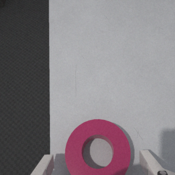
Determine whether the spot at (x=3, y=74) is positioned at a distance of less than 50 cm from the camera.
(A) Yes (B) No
B

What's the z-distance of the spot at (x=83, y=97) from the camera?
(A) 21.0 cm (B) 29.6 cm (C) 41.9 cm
A

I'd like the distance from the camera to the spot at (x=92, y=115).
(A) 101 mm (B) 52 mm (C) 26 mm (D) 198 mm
D

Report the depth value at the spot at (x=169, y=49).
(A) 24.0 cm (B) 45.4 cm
A

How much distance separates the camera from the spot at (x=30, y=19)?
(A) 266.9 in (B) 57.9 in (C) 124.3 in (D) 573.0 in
B

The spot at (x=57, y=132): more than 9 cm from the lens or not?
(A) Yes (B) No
A

